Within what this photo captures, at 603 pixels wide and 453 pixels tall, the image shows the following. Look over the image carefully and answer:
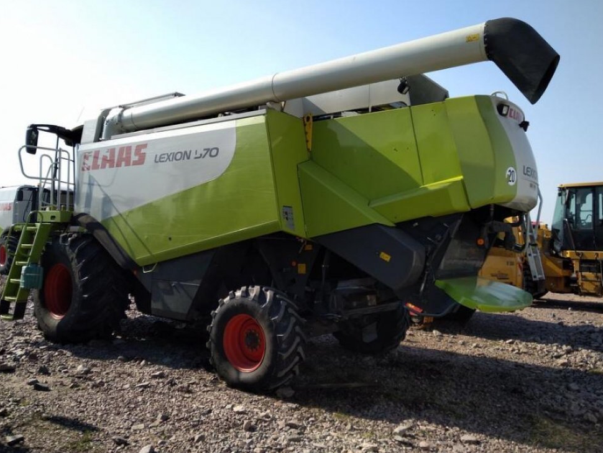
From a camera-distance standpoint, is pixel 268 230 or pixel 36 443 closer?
pixel 36 443

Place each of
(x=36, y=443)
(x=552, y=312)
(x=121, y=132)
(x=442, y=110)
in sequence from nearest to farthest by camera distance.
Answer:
(x=36, y=443), (x=442, y=110), (x=121, y=132), (x=552, y=312)

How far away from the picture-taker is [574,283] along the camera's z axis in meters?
11.8

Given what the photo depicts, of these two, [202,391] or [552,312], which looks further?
[552,312]

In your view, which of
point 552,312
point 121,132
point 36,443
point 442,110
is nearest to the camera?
point 36,443

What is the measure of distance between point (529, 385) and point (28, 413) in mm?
4463

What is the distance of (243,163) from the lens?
194 inches

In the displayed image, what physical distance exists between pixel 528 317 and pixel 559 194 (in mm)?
3825

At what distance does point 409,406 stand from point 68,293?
4554 mm

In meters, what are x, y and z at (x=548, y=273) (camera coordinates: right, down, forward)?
(5.74, 1.10, 12.01)

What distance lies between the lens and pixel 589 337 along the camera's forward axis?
7.58 metres

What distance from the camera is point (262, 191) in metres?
4.79

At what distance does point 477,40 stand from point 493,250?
20.2 feet

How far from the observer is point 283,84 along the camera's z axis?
4.93 meters

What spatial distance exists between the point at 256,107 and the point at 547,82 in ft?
9.02

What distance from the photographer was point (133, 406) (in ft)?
13.6

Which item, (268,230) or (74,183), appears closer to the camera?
(268,230)

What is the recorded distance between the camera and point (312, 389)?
15.6ft

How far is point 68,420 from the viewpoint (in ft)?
12.5

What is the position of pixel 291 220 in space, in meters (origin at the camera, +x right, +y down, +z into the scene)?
(-0.09, -0.05, 4.81)

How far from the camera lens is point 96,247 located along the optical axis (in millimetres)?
6295

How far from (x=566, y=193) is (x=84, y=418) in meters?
11.6

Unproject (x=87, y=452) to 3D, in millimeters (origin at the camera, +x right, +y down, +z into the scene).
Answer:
(-1359, 1435, 3319)
